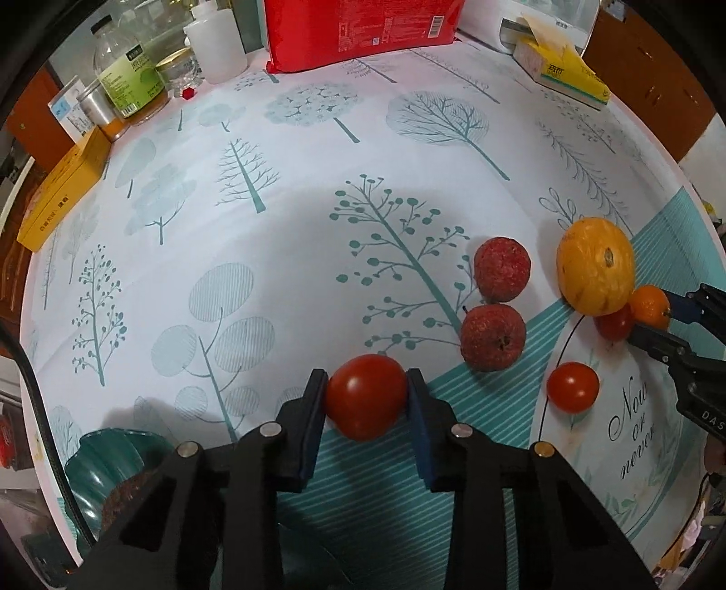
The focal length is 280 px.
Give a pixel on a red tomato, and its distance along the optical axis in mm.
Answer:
(365, 396), 99 mm

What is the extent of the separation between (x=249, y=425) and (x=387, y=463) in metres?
0.069

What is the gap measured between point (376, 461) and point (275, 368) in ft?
0.217

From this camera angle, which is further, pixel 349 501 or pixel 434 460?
pixel 349 501

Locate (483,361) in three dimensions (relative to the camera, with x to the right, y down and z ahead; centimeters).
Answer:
(5.2, 2.3, 11.0)

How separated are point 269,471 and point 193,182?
0.208 meters

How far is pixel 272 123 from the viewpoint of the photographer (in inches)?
7.46

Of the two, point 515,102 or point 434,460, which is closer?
point 434,460

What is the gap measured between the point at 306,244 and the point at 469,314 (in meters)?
0.093

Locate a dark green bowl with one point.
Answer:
(107, 447)

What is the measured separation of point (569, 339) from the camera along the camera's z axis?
0.426 feet

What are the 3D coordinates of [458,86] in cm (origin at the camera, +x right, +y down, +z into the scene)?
(9.9, -22.7, 20.8)

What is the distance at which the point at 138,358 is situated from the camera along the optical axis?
0.432 feet

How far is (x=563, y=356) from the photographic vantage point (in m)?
0.127

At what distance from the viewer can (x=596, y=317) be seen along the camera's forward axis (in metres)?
0.132

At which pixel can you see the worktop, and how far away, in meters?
[291,191], 0.163 meters

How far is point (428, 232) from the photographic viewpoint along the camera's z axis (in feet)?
0.496

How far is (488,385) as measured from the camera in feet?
0.410

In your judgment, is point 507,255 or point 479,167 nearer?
point 507,255

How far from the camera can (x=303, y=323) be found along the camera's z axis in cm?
13.7
